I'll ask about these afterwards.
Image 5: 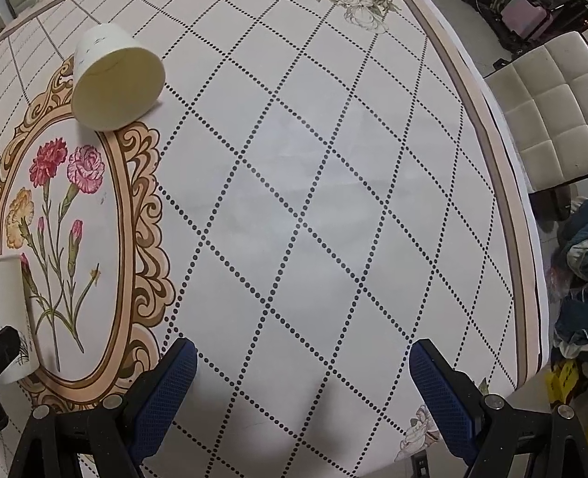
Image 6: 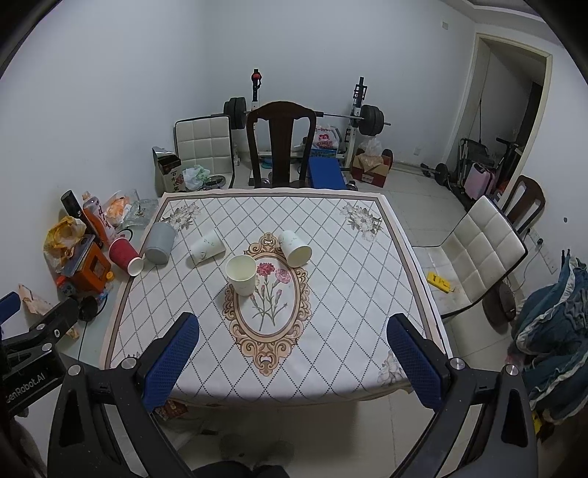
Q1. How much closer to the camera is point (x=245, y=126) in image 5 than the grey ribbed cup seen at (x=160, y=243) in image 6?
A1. 36 cm.

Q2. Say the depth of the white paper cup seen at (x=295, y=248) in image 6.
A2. Approx. 58 cm.

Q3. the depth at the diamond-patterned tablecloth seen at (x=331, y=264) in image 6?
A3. Approx. 63 cm.

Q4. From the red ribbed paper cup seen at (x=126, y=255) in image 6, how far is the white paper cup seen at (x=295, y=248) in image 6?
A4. Approx. 49 cm.

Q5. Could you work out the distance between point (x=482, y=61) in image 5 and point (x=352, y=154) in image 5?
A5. Approx. 203 cm.

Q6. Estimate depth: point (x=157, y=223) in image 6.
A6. Approx. 60 cm.

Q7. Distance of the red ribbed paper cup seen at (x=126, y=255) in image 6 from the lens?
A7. Approx. 53 cm.

